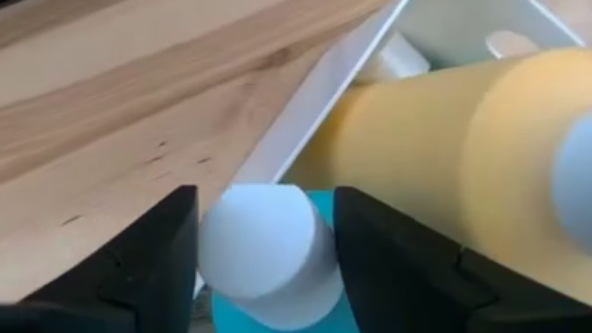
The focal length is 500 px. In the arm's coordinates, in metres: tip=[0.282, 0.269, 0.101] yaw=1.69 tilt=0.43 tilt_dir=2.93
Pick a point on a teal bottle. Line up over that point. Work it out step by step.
Teal bottle: pixel (275, 321)
Going straight down, the gripper lands at: (269, 212)
Error right in the image ~ -0.001 m
Error up in the image ~ -0.021 m
Image right, in the arm's axes = (cos(yaw), sin(yaw)) = (cos(1.69), sin(1.69)) = (-0.119, 0.993)
Image up, in the arm's axes = (-sin(yaw), cos(yaw)) = (-0.993, -0.119)
Move = error right * image right + error up * image up = -0.001 * (-0.119, 0.993) + (-0.021) * (-0.993, -0.119) = (0.021, 0.002) m
New position = tip + move = (0.282, 0.269) + (0.021, 0.002) = (0.303, 0.271) m
Length of the move = sqrt(0.021**2 + 0.002**2) = 0.021 m
Lined up before the move (within 0.02 m)? 0.021 >= 0.02, so no
